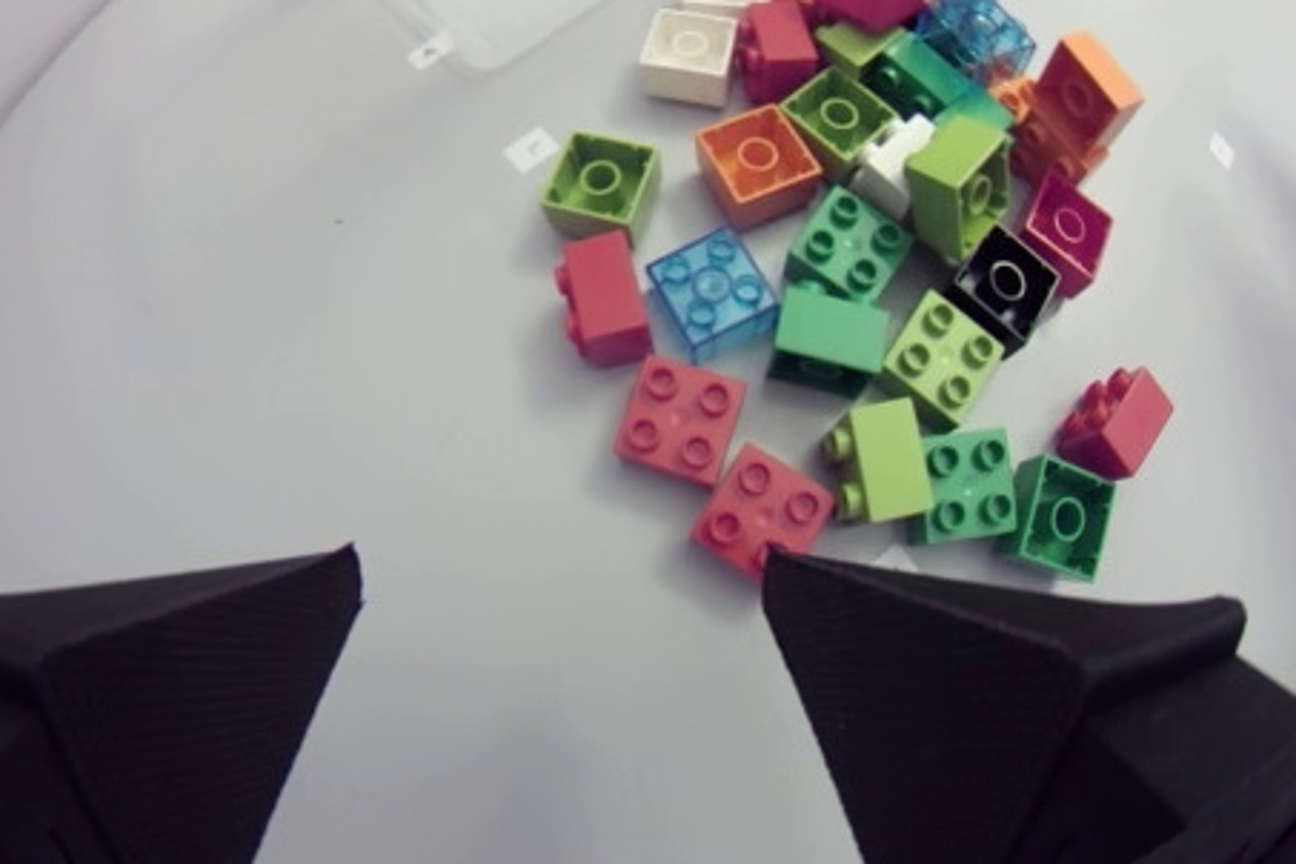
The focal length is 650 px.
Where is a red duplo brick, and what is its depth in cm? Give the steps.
Position in the image: (596, 276)
Endpoints: (568, 310), (638, 292)
Apparent size = √((638 − 568)² + (310 − 292)²) = 72 px
True size ≈ 2.1 cm
Depth = focal length × true size / apparent size = 650 × 2.1 / 72 = 19.0 cm
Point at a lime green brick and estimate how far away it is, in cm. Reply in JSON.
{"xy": [876, 442], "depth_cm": 15.9}
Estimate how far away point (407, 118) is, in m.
0.258
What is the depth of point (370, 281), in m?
0.241
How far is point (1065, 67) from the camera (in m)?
0.143
